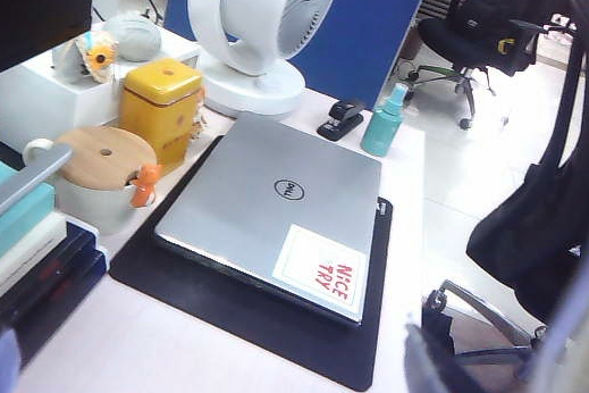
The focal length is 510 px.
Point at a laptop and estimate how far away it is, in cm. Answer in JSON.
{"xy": [275, 212], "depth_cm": 60.3}
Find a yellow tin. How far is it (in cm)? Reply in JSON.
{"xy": [159, 105], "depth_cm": 56.6}
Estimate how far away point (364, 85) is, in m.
2.665
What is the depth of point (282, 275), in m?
0.521
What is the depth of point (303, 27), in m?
0.816
